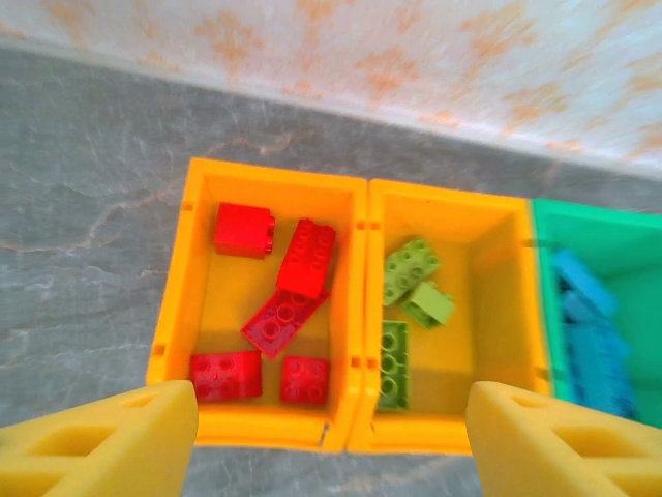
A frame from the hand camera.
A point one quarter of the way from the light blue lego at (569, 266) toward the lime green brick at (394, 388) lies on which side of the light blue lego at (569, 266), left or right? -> left
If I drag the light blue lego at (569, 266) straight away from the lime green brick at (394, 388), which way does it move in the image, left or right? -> right
